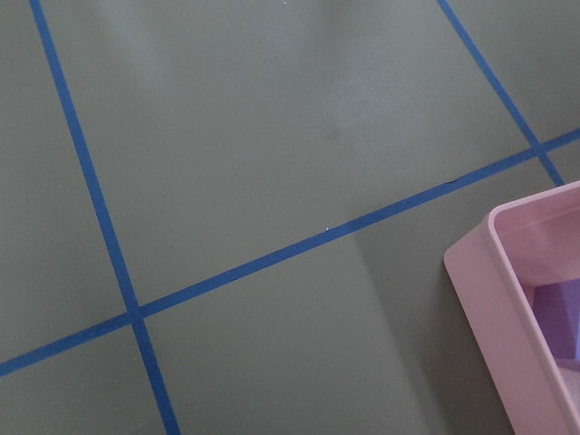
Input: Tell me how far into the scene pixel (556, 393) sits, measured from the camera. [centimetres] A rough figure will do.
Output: 26 centimetres
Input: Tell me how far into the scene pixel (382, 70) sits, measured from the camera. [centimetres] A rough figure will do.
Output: 42 centimetres
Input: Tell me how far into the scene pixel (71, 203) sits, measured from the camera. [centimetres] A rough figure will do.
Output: 37 centimetres
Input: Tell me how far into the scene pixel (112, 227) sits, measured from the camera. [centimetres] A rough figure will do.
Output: 37 centimetres
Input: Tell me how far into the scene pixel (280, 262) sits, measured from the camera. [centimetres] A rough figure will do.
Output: 37 centimetres
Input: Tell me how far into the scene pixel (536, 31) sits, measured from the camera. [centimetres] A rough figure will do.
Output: 44 centimetres
